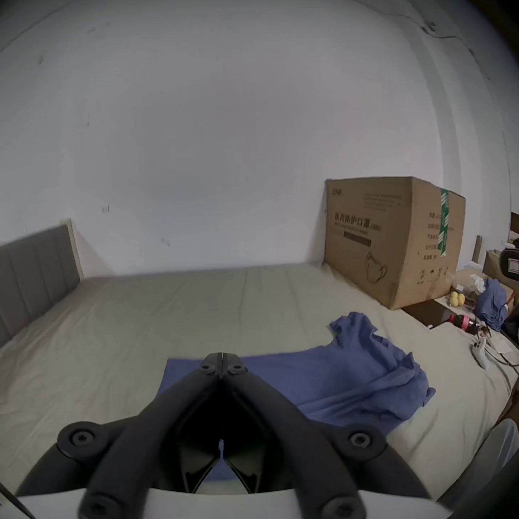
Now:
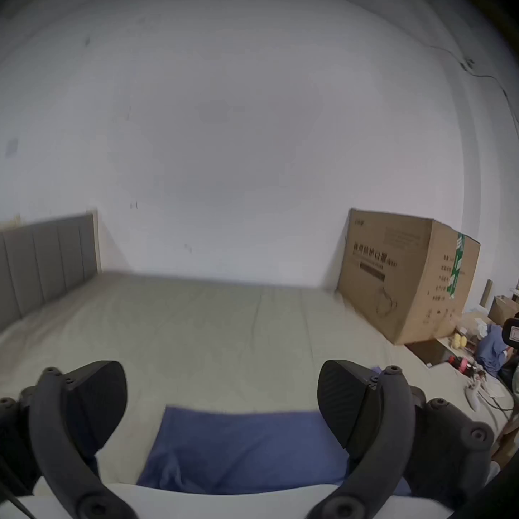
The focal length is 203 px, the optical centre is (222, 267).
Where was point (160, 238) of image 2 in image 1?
[137, 236]
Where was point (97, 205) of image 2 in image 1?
[71, 215]
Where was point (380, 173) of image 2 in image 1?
[353, 140]
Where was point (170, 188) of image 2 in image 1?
[140, 185]
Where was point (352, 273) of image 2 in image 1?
[337, 243]
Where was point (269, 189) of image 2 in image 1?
[240, 170]
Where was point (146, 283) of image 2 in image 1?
[129, 284]
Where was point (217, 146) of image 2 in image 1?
[181, 135]
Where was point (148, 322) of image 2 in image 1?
[133, 322]
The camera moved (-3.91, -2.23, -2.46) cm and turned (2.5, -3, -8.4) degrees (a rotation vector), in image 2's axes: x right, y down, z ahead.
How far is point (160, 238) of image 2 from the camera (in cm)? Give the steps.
Same point in image 1: (137, 236)
Lens distortion: too large to triangulate
Depth by eye ≈ 111.6 cm
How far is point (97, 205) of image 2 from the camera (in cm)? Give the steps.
Same point in image 1: (71, 215)
Lens distortion: too large to triangulate
Depth by eye ≈ 106.4 cm
